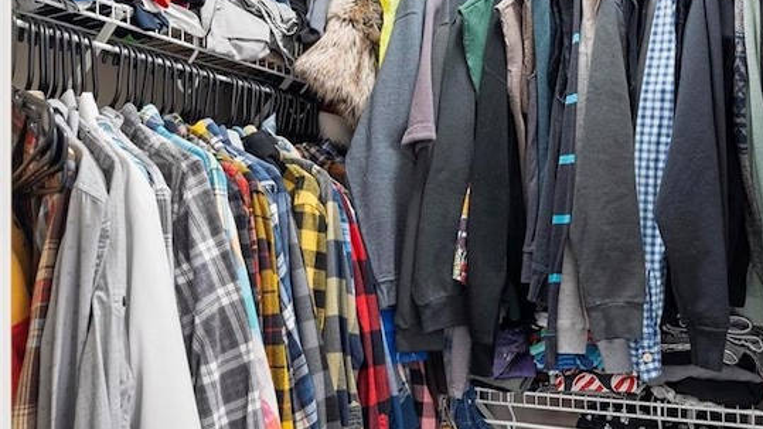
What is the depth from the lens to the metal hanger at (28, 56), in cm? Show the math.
Edge pixels: (26, 23), (27, 90)
Physical span parallel to the image plane: about 10.0 cm
Span in pixels = sqrt((27 - 26)^2 + (90 - 23)^2) = 67 px
Focal length: about 670 px
Depth = focal length * physical span / span in pixels = 670 * 10.0 / 67 = 100.0 cm
